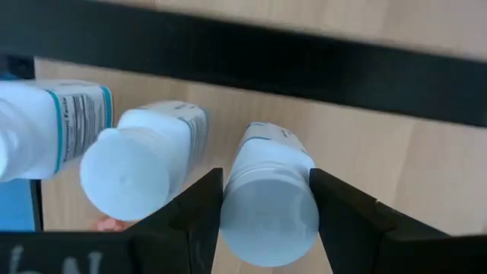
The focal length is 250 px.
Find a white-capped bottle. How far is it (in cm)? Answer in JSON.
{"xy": [55, 110], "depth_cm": 12.9}
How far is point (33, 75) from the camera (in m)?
0.202
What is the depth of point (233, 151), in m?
0.188
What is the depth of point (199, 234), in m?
0.067
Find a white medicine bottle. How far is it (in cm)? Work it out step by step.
Pixel: (269, 220)
Edge pixels: (225, 188), (315, 203)
Apparent size = sqrt((315 - 225)^2 + (203 - 188)^2) = 91 px
Actual size ≈ 3.3 cm
Depth = focal length * actual size / apparent size = 250 * 3.3 / 91 = 9.1 cm
